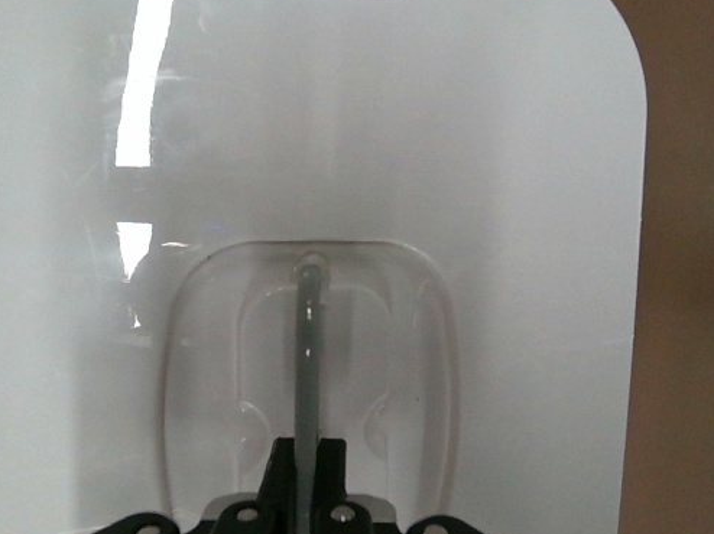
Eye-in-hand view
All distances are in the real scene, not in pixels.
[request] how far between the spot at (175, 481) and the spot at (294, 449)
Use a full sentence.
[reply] The distance of the spot at (175, 481) from the spot at (294, 449) is about 7.9 centimeters.
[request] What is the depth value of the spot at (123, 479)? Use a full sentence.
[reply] The range from the camera to the spot at (123, 479) is 20.2 centimeters.
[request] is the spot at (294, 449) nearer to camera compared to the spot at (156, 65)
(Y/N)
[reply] Y
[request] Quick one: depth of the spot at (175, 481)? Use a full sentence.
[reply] From the viewpoint of this photo, the spot at (175, 481) is 20.8 centimeters away.
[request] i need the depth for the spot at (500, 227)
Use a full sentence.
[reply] The distance from the camera to the spot at (500, 227) is 22.6 centimeters.
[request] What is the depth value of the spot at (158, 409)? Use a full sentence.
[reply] From the viewpoint of this photo, the spot at (158, 409) is 20.5 centimeters away.
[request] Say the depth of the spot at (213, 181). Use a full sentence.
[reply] The range from the camera to the spot at (213, 181) is 20.0 centimeters.
